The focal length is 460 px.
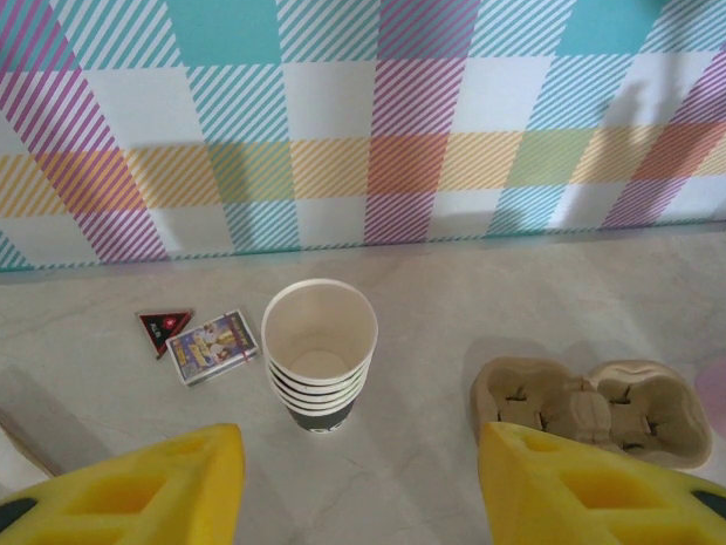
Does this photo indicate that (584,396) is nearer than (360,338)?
No

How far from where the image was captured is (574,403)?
439mm

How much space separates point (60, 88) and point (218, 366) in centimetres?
30.5

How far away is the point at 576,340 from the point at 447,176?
0.825 ft

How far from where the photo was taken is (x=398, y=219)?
24.10 inches

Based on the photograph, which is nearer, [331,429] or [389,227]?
[331,429]

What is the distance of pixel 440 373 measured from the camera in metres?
0.522

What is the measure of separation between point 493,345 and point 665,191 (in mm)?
343

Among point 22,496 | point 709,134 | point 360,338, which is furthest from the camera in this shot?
point 709,134

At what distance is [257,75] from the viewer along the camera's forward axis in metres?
0.425

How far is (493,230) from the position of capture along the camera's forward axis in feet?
2.143

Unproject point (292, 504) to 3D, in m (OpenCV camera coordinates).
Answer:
(-0.068, 0.222, 0.436)

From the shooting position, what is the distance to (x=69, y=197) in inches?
20.10

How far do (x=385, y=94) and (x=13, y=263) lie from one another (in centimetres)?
51.8

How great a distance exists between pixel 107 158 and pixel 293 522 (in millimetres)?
412

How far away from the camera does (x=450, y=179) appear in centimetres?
56.6

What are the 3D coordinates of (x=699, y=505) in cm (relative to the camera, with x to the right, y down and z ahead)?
(4.4, 3.1, 6.0)

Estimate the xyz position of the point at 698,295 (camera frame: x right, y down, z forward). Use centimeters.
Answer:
(44.0, 3.1, 60.3)

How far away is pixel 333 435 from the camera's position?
0.476 meters

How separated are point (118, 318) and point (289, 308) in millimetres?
295

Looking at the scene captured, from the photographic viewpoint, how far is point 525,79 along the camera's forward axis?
46.6 cm

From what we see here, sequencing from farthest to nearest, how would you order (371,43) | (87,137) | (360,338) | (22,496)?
(87,137) > (371,43) > (360,338) > (22,496)
